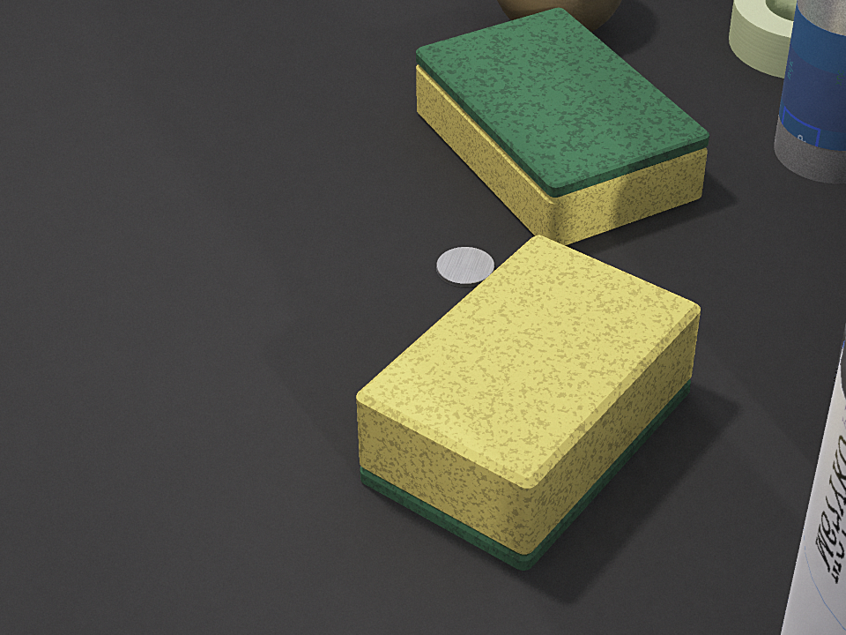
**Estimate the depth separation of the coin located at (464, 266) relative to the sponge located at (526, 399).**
101 mm

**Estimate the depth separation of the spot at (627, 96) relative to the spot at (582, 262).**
85 mm

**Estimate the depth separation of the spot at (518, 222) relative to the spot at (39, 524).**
108 mm

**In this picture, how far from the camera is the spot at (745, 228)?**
583 mm

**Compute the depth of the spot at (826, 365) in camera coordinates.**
528 mm

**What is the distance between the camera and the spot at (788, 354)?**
532 mm

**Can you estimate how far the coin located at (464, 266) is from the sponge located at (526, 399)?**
110 mm

